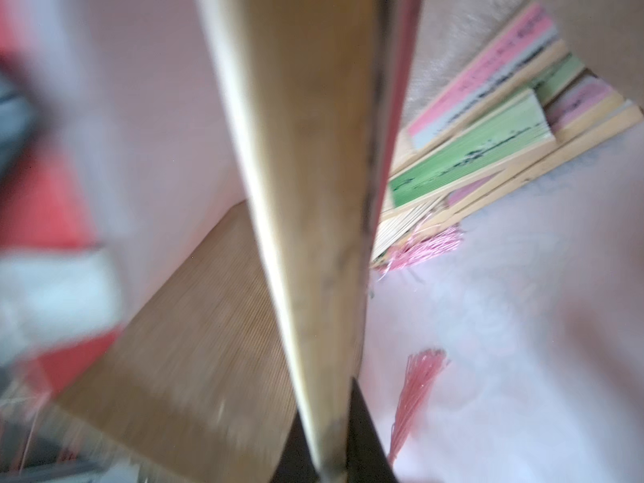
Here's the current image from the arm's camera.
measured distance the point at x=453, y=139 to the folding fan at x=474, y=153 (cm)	1.8
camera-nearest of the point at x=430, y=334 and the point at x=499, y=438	point at x=499, y=438
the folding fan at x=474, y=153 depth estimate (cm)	18.7
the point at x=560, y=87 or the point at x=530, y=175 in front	point at x=560, y=87
